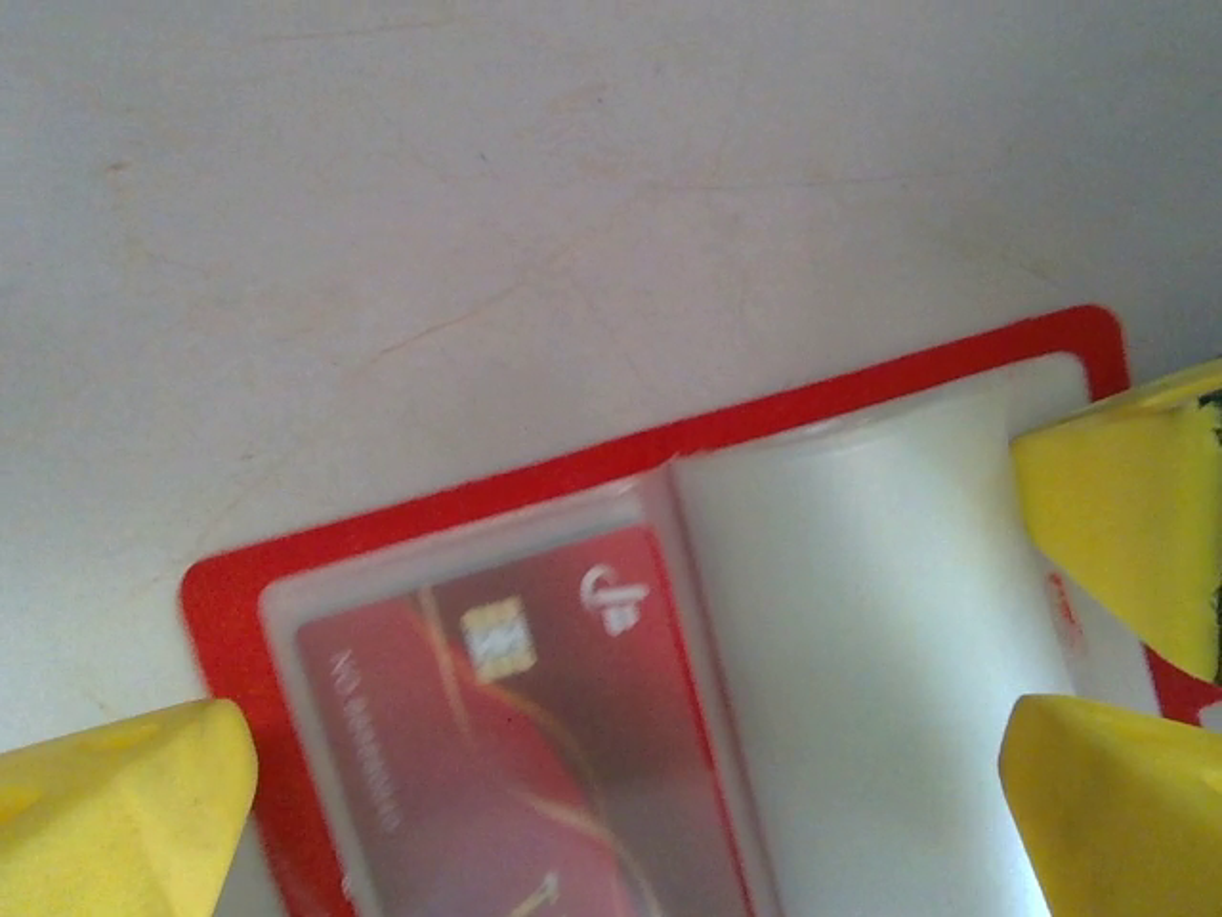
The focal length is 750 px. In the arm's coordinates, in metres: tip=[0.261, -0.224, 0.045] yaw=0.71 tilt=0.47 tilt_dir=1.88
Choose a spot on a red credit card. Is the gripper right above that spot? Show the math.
Red credit card: pixel (510, 717)
Spot straight below the gripper: (590, 670)
Gap right in the image ~ -0.013 m
Gap up in the image ~ -0.007 m
Image right, in the arm's axes = (cos(yaw), sin(yaw)) = (cos(0.71), sin(0.71)) = (0.758, 0.652)
Image up, in the arm's axes = (-sin(yaw), cos(yaw)) = (-0.652, 0.758)
Move = gap right * image right + gap up * image up = -0.013 * (0.758, 0.652) + (-0.007) * (-0.652, 0.758) = (-0.005, -0.014) m
New position = tip + move = (0.261, -0.224) + (-0.005, -0.014) = (0.256, -0.238) m
Distance to move = sqrt((-0.005)**2 + (-0.014)**2) = 0.015 m
Lined up (within 0.02 m)? 0.015 < 0.02, so yes
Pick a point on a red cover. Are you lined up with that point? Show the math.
Red cover: pixel (222, 587)
Spot straight below the gripper: (590, 670)
Gap right in the image ~ -0.056 m
Gap up in the image ~ 0.015 m
Image right, in the arm's axes = (cos(yaw), sin(yaw)) = (cos(0.71), sin(0.71)) = (0.758, 0.652)
Image up, in the arm's axes = (-sin(yaw), cos(yaw)) = (-0.652, 0.758)
Move = gap right * image right + gap up * image up = -0.056 * (0.758, 0.652) + 0.015 * (-0.652, 0.758) = (-0.052, -0.025) m
New position = tip + move = (0.261, -0.224) + (-0.052, -0.025) = (0.209, -0.249) m
Distance to move = sqrt((-0.052)**2 + (-0.025)**2) = 0.058 m
Lined up (within 0.02 m)? 0.058 >= 0.02, so no
